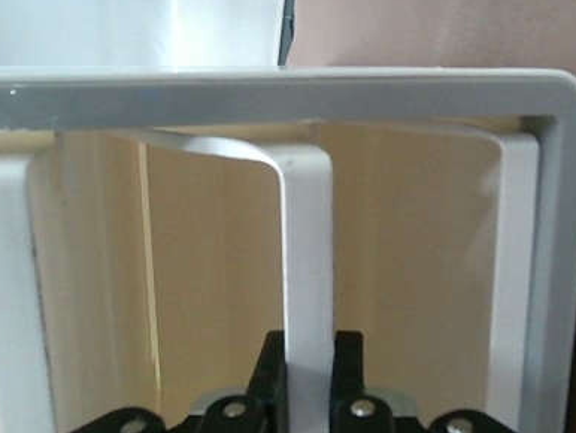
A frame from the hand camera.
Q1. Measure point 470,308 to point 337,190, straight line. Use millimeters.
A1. 93 millimeters

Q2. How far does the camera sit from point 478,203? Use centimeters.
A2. 18 centimeters

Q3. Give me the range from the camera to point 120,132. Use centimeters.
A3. 14 centimeters

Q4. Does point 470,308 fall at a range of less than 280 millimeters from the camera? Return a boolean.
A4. true

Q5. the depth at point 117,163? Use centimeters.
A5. 25 centimeters

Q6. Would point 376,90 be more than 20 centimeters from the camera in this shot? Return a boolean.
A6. false

